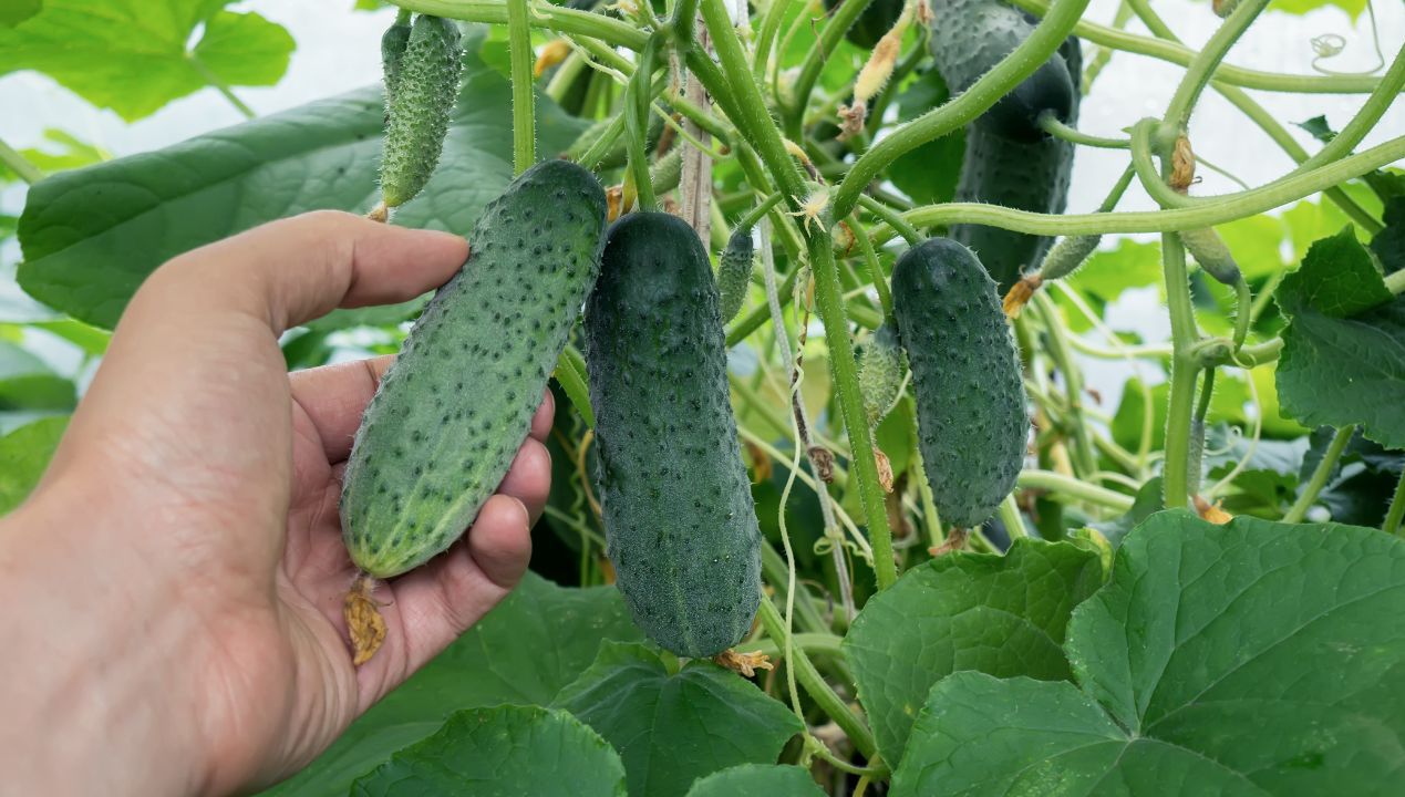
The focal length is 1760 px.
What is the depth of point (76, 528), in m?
0.379
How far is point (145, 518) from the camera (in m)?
0.386
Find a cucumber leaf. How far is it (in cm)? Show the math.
Location: (255, 190)
Edges: (22, 245), (579, 123)
Span in pixels = √((579 - 22)² + (245 - 123)²) = 570 px
Physical span ≈ 17.0 cm
Depth = focal length · physical span / span in pixels = 1760 · 17.0 / 570 = 52.5 cm
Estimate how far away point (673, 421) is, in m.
0.403
